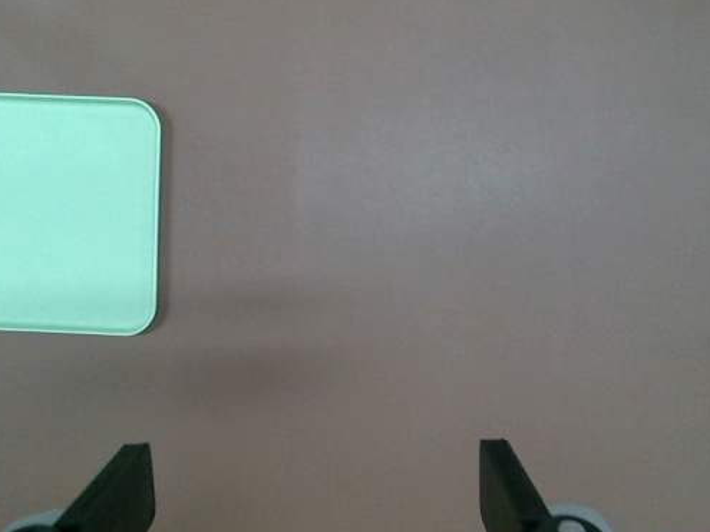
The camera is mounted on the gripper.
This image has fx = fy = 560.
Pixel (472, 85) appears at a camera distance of 24.1 in.
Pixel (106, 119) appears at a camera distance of 24.1 in.
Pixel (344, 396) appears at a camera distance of 25.3 in.
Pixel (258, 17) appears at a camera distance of 23.9 in.
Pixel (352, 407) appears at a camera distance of 25.3 in.
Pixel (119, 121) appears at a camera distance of 24.1 in.
